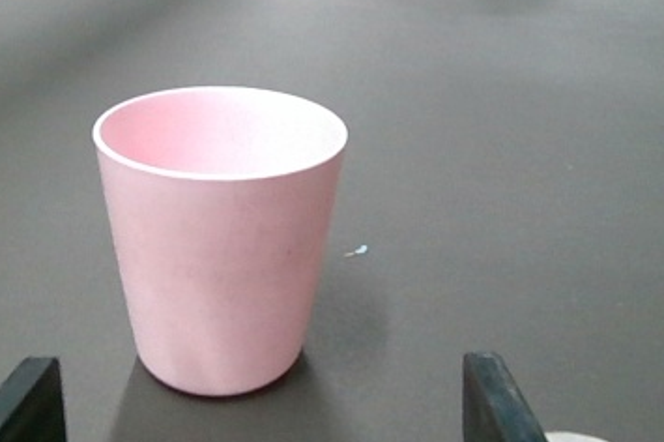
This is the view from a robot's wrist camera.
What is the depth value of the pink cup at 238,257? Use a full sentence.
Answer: Along the camera's viewing axis, the pink cup at 238,257 is 20.1 cm out.
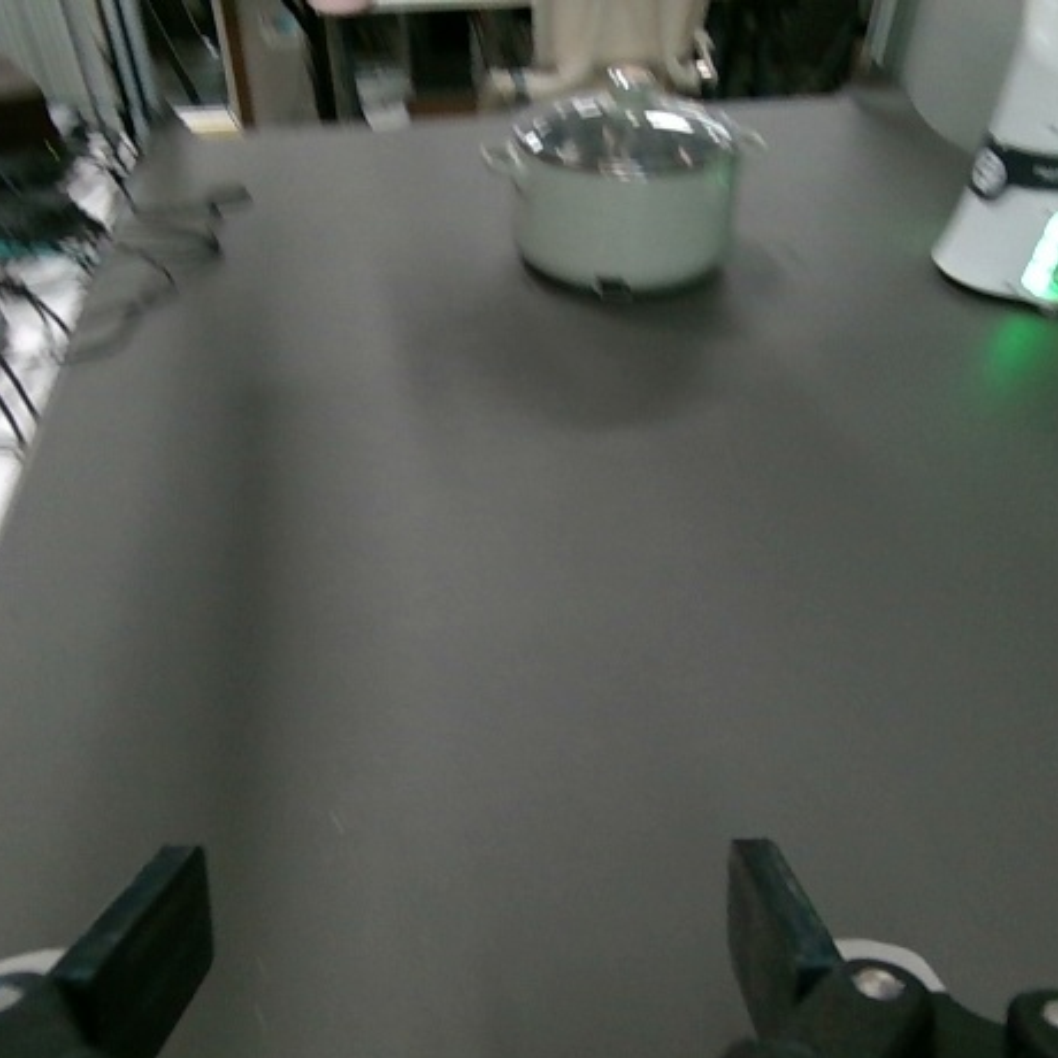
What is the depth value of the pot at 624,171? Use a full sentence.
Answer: Along the camera's viewing axis, the pot at 624,171 is 85.3 cm out.
